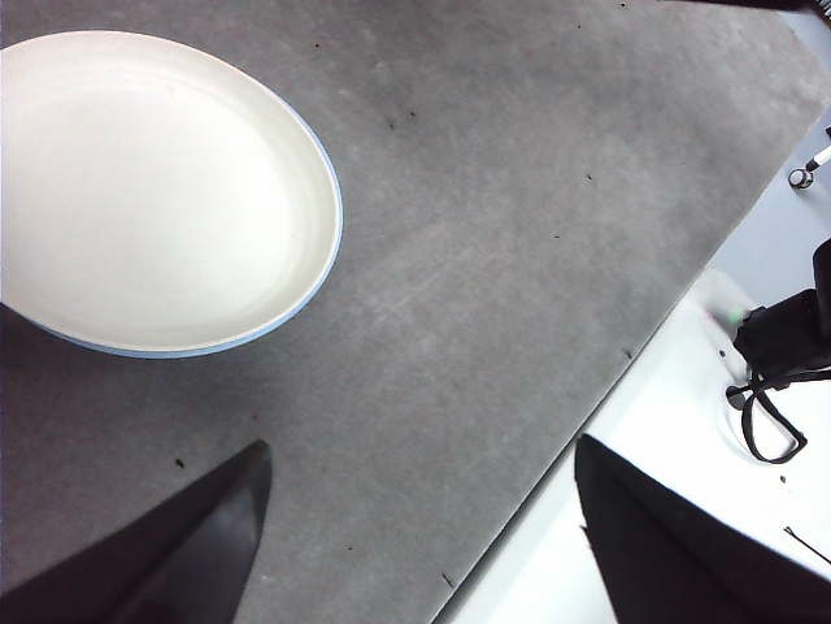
Query: Would the gripper have to move left or right to meet the white plate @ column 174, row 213?
Result: Left.
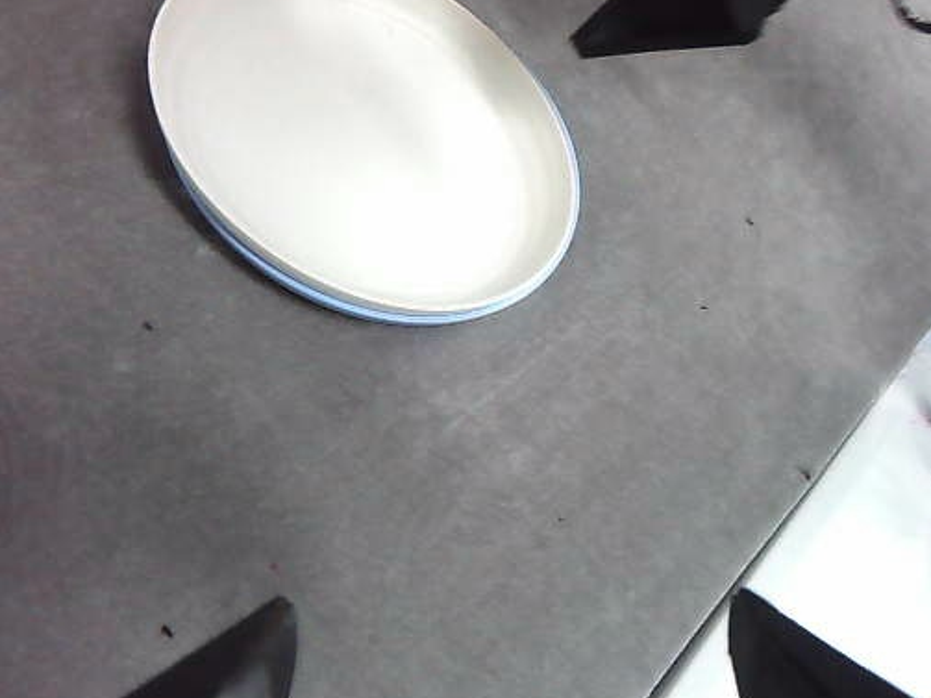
Query: Would the gripper have to move left or right to meet the white plate @ column 347, row 117?
Result: Left.
